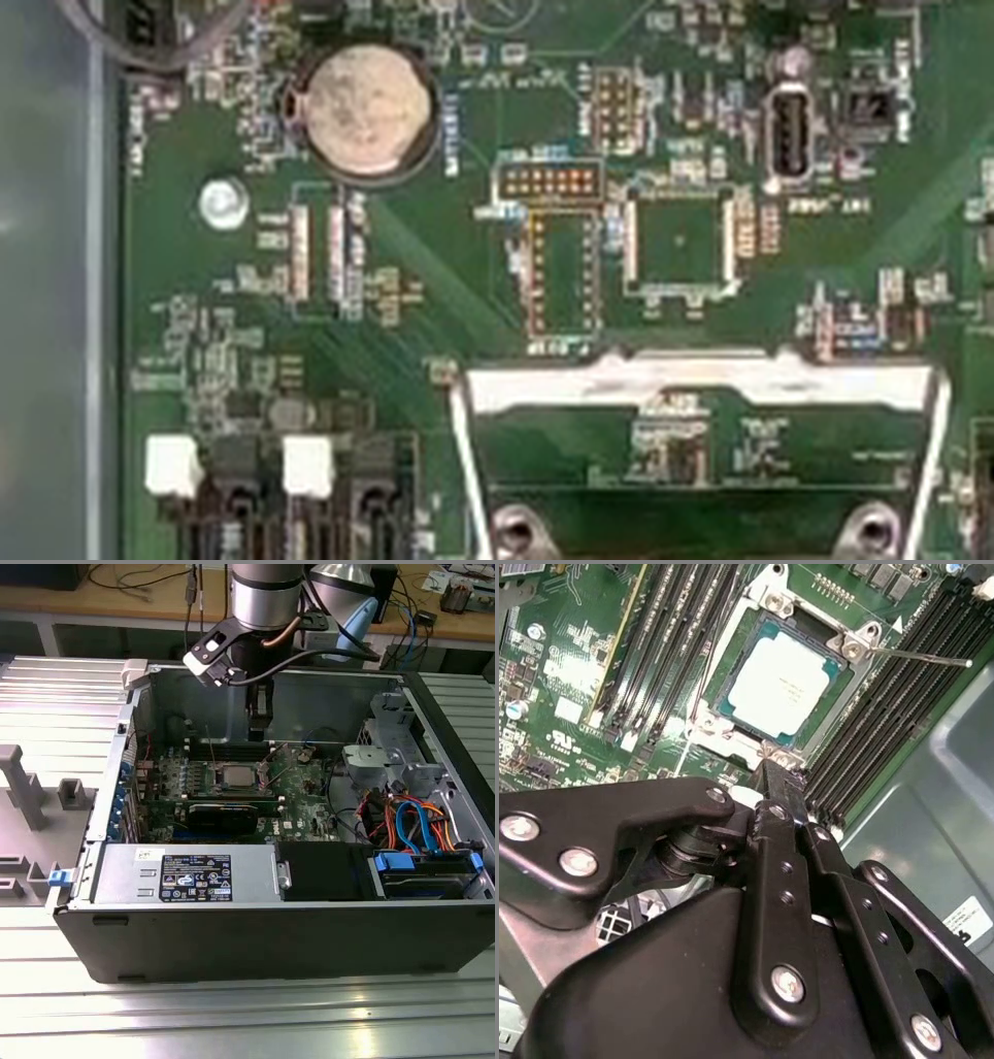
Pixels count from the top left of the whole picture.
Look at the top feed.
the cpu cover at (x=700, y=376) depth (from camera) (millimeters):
243
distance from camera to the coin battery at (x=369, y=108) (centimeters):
24.1
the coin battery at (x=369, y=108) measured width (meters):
0.022
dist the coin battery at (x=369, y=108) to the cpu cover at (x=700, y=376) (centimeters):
6.6
